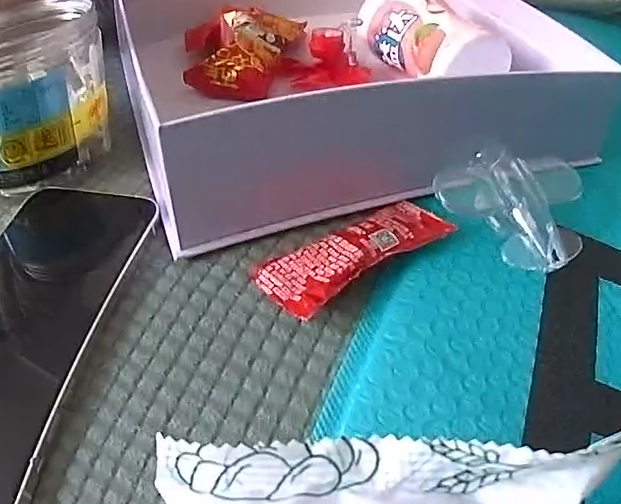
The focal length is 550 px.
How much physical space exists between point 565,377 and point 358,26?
234 millimetres

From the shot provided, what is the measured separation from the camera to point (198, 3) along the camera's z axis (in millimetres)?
349

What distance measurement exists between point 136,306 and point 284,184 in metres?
0.070

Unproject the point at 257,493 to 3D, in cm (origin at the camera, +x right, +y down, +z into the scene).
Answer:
(-1.0, 3.9, 8.5)

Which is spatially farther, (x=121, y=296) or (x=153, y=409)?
(x=121, y=296)

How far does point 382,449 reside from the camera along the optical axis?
8.9 centimetres

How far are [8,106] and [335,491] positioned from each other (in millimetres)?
210

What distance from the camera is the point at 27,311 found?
0.616 feet

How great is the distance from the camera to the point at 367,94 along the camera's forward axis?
0.635ft

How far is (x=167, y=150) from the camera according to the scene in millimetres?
179

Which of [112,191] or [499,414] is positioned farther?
[112,191]

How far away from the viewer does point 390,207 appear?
234mm

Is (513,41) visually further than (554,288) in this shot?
Yes

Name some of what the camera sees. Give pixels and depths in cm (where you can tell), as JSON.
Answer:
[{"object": "clear jar", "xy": [24, 94]}, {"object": "clear plastic stand", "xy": [512, 205]}, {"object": "pink cup", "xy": [422, 36], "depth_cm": 27.3}, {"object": "red sachet", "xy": [351, 259], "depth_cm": 20.1}, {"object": "open white box", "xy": [378, 121], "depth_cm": 20.4}, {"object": "green cover", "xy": [190, 371], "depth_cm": 17.7}]

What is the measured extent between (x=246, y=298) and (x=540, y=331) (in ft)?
0.358

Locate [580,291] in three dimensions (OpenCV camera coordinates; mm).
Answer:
(110, 13, 206)

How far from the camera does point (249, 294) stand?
20.1 centimetres

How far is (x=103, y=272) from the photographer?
0.660ft
